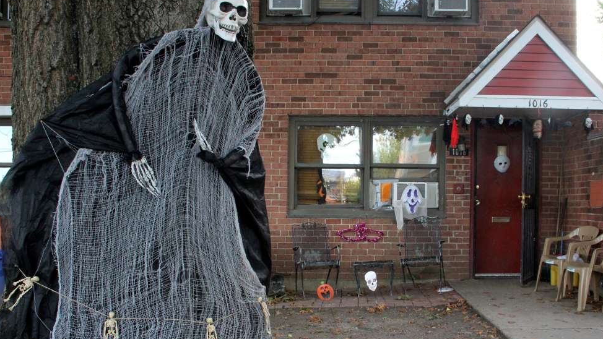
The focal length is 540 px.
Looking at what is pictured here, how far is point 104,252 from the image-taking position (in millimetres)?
2719

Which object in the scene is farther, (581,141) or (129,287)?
(581,141)

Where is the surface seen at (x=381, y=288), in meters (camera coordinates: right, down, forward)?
(1.16, 1.72, 7.67)

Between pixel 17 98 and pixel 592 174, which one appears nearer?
pixel 17 98

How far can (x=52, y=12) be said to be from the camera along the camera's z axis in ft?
11.1

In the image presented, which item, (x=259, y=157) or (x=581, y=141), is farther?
(x=581, y=141)

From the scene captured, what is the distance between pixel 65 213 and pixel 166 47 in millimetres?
987

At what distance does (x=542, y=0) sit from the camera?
7873 mm

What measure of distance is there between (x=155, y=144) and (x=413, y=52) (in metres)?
5.91

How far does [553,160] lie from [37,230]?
7.35 m

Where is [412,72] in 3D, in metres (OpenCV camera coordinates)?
(1.63, -1.43, 7.88)

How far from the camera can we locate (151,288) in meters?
2.68

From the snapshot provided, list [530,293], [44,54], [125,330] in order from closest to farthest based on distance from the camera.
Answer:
[125,330] < [44,54] < [530,293]

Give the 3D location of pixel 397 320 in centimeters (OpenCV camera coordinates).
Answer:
(111, 175, 614)

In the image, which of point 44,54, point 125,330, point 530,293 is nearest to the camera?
point 125,330

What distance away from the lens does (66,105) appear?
275cm

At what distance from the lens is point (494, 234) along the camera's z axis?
7953mm

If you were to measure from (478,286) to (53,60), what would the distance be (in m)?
6.20

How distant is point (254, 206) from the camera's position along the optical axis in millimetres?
2911

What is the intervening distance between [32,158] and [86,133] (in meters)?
0.30

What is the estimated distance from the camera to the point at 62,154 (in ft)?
9.04

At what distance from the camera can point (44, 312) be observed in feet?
8.88

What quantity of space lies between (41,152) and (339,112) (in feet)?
18.2
